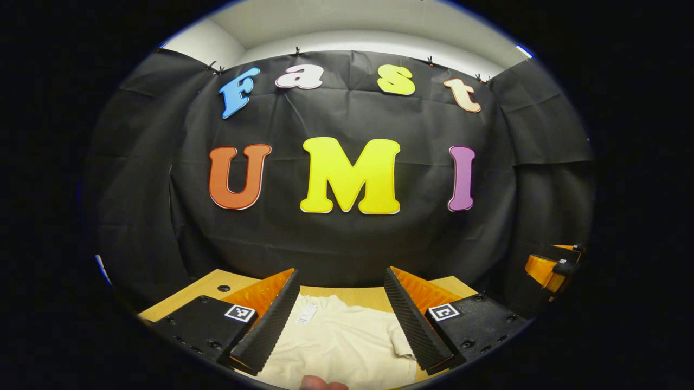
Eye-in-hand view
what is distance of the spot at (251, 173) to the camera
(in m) about 0.602 metres
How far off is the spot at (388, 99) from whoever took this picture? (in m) about 0.609 metres
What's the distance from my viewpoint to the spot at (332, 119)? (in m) about 0.598 metres
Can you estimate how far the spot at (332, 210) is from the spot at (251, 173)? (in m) about 0.363 metres
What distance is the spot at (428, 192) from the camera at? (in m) about 0.596 metres
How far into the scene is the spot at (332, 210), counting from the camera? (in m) about 0.598 metres
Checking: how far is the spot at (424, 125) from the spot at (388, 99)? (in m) about 0.196 metres
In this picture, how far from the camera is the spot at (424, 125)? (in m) about 0.599 metres
